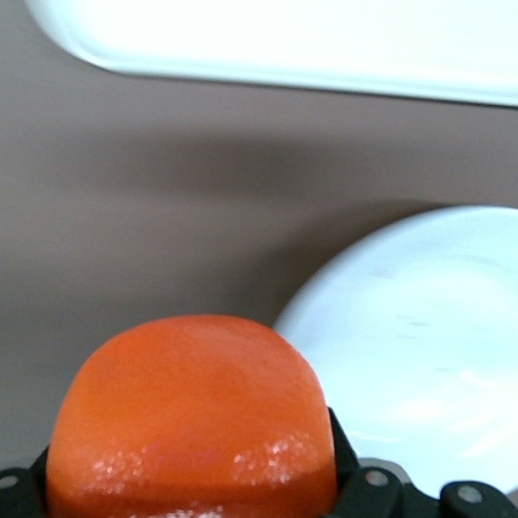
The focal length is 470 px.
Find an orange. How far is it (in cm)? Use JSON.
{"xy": [191, 423], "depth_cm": 10.9}
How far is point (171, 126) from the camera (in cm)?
24.0
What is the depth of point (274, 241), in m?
0.270
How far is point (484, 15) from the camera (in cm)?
23.2
